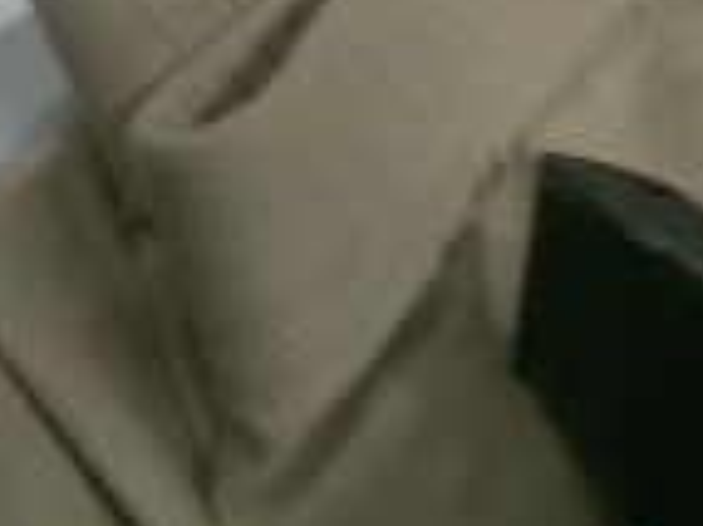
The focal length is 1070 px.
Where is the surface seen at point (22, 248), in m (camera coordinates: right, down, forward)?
(-0.029, -0.001, 0.091)

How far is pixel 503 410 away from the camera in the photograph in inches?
3.89

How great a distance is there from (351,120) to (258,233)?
0.53 inches

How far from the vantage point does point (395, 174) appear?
88 millimetres

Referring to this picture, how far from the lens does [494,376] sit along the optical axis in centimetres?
10.0

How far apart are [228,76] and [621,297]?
0.035 meters

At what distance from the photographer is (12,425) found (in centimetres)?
8.6

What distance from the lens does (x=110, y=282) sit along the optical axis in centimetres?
9.2

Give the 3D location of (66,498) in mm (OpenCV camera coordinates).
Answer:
(-23, 19, 86)

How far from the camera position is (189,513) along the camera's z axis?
8.7cm

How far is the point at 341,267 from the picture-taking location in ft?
0.272

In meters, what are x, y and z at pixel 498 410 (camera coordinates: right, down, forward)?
(0.012, 0.013, 0.099)

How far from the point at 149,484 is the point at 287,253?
22 millimetres

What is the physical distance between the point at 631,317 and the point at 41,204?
0.161 ft

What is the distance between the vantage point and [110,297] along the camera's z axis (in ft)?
0.300

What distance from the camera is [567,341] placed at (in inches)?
3.62
